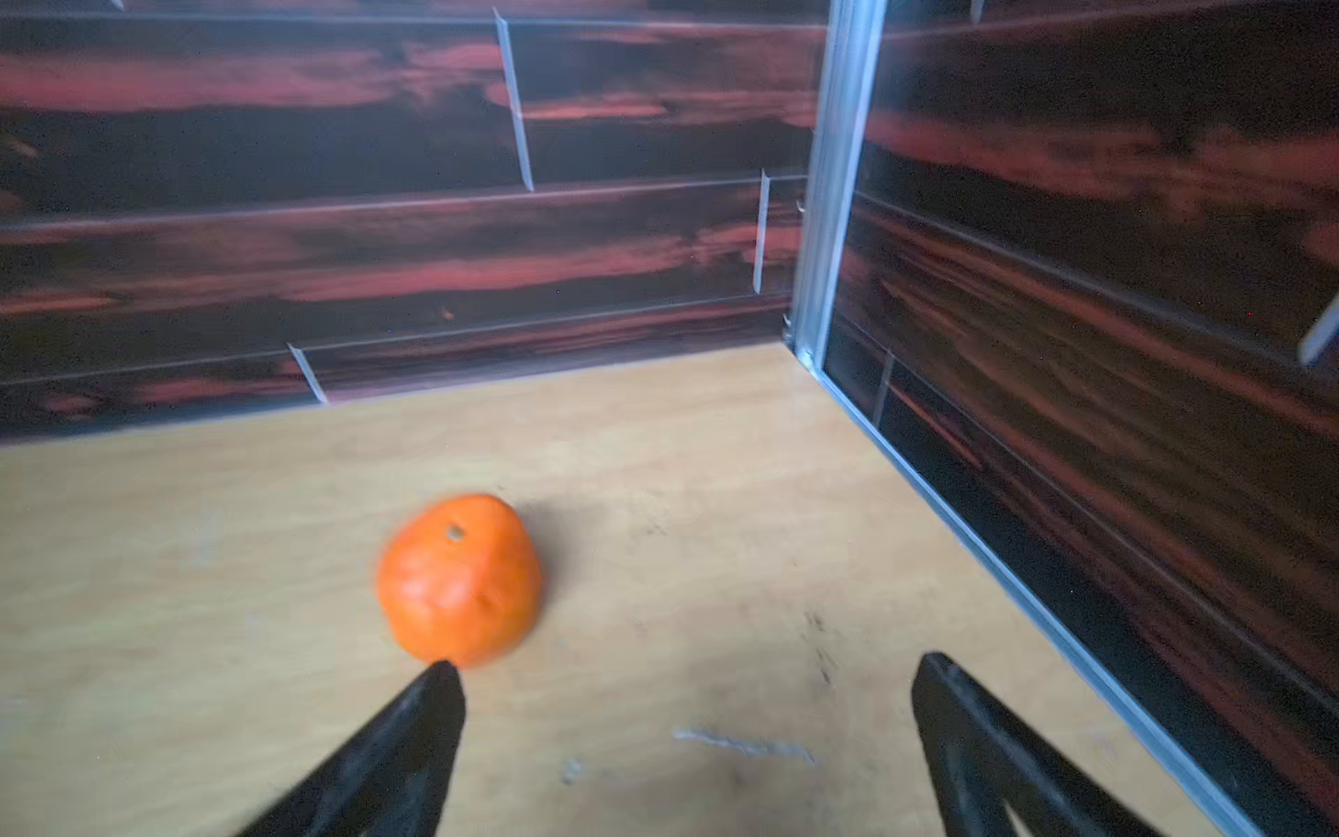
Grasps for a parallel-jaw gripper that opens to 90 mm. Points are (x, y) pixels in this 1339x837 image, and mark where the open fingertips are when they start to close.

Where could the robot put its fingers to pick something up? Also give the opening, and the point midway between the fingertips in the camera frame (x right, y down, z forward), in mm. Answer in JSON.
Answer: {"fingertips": [[363, 631], [550, 541]], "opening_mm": 90, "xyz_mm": [-104, 78, 233]}

